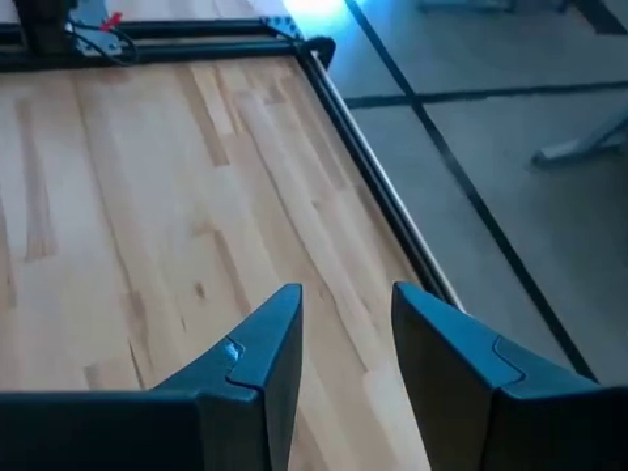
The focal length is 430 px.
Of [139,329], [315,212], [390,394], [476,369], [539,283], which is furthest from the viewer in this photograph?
[539,283]

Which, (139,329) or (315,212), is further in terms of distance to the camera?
(315,212)

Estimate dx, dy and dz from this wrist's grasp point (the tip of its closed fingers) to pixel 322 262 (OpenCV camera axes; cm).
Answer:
(-0.1, 1.6, 43.6)

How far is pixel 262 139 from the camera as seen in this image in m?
0.621

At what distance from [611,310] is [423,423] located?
7.166ft

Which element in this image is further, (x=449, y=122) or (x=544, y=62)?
(x=544, y=62)

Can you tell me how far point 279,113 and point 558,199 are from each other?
192.7cm

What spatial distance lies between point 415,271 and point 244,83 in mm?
392

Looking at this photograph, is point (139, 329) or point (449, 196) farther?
point (449, 196)

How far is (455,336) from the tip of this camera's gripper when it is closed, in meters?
0.036

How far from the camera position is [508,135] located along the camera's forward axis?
88.92 inches

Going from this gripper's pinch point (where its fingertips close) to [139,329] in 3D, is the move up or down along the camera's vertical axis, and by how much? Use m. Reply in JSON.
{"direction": "down", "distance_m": 0.080}

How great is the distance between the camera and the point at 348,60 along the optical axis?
7.287ft

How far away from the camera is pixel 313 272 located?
0.535 m

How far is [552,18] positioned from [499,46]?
84.8 cm

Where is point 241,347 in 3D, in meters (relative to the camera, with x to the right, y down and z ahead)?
(-0.012, 0.018, 0.070)

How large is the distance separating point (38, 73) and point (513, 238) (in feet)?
6.000

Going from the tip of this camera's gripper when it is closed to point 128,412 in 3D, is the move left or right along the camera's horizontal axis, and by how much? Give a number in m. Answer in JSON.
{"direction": "left", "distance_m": 0.026}

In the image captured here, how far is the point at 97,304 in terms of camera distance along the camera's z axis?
0.446 meters

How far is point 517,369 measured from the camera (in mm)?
64

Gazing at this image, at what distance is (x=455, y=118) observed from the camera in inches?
87.09

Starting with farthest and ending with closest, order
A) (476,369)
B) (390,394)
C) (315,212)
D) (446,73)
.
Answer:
1. (446,73)
2. (315,212)
3. (390,394)
4. (476,369)

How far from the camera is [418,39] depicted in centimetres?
251.4

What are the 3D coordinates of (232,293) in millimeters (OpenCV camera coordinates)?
(-94, 67, 492)

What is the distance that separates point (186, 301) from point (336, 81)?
1.849 metres

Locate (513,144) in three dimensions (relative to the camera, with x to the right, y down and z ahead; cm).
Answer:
(105.5, -48.1, 223.2)

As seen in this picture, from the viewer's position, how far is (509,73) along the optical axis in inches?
102.22
